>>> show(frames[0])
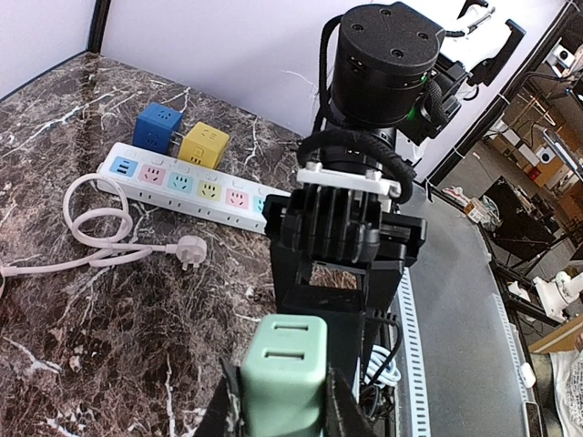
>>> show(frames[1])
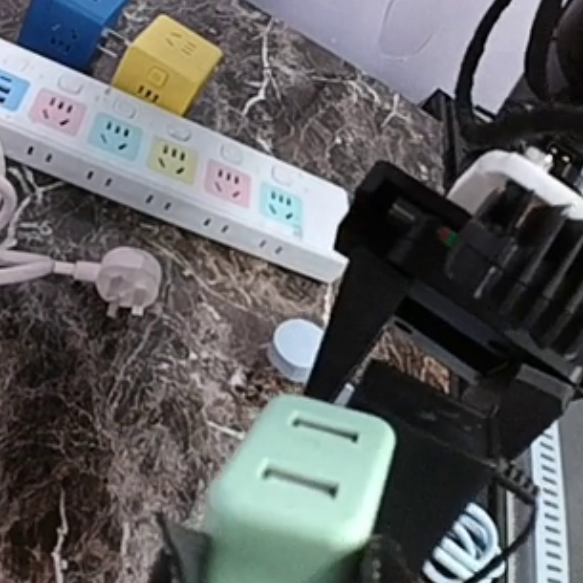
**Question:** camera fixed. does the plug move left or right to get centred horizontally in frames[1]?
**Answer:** right

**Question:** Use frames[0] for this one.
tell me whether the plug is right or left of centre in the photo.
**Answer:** left

